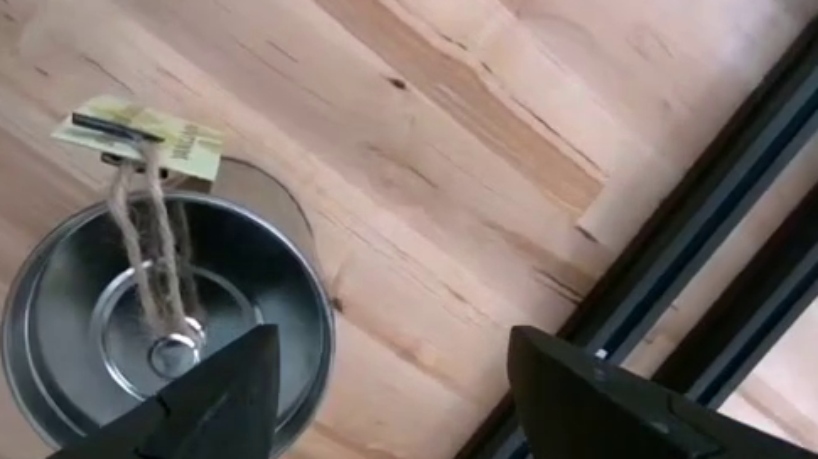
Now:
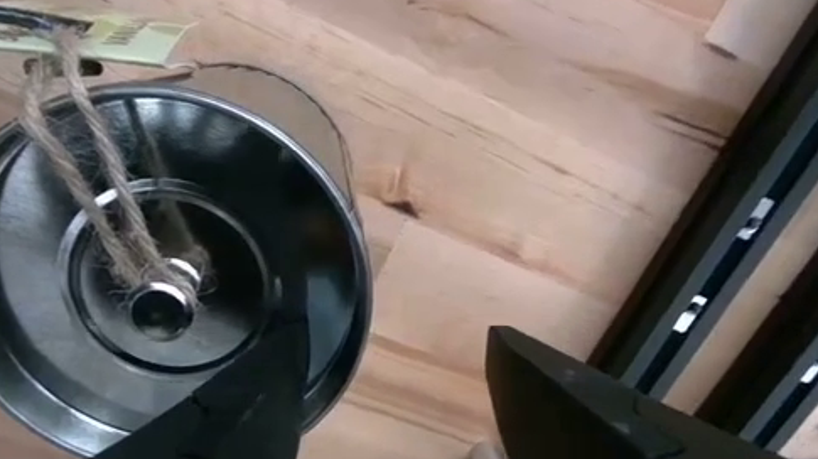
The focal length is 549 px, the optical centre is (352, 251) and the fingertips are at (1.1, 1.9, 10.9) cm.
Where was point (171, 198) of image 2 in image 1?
[190, 270]
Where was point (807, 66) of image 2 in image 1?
[640, 258]
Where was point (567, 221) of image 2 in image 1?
[458, 338]
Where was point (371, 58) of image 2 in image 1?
[332, 183]
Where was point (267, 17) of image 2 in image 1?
[258, 134]
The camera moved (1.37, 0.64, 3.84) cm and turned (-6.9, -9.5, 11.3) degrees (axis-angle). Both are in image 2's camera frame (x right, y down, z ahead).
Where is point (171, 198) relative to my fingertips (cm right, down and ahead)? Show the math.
Same point in image 1: (190, 270)
Lens distortion: small
With the camera's turn undone = (190, 270) rotated by (6.9, 9.5, -11.3) degrees = (285, 226)
Parallax in x = 285 - 171 = 114 px
Pixels from centre = 285 - 352 = -67 px
Depth = (focal length * move right - pixels from centre * move ahead) / parallax = (549 * 1.37 - (-67) * 3.84) / 114 = (752.13 - (-257.28)) / 114 = 1009.41 / 114 = 8.9 cm
Right of the camera = (x - centre x) * depth / focal length = (171 - 352) * 8.9 / 549 = -2.9 cm
Down from the camera = (y - centre y) * depth / focal length = (198 - 251) * 8.9 / 549 = -0.9 cm
Offset = (right, down, depth) - fingertips = (-2.9, -0.9, 8.9) - (1.1, 1.9, 10.9) = (-4.0, -2.8, -2.0) cm
Would the fingertips close on that exact spot? no
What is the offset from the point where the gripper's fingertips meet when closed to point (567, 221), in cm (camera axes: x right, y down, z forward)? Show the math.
Same point in image 1: (458, 338)
Lens distortion: small
With the camera's turn undone = (458, 338) rotated by (6.9, 9.5, -11.3) degrees = (564, 242)
Parallax in y = 242 - 221 = 21 px
Pixels from centre = 242 - 251 = -9 px
Depth = (focal length * move down - pixels from centre * move ahead) / parallax = (549 * 0.64 - (-9) * 3.84) / 21 = (351.36 - (-34.56)) / 21 = 385.92 / 21 = 18.4 cm
Right of the camera = (x - centre x) * depth / focal length = (567 - 352) * 18.4 / 549 = 7.2 cm
Down from the camera = (y - centre y) * depth / focal length = (221 - 251) * 18.4 / 549 = -1.0 cm
Offset = (right, down, depth) - fingertips = (7.2, -1.0, 18.4) - (1.1, 1.9, 10.9) = (6.1, -2.9, 7.5) cm
Would the fingertips close on that exact spot? no
